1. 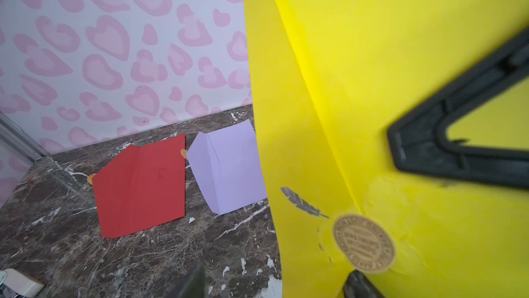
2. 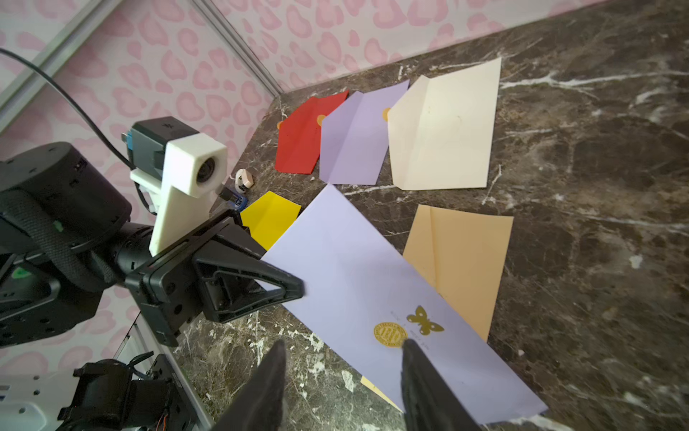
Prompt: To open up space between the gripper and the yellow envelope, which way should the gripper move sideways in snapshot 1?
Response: left

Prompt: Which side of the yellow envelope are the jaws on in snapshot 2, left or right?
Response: left

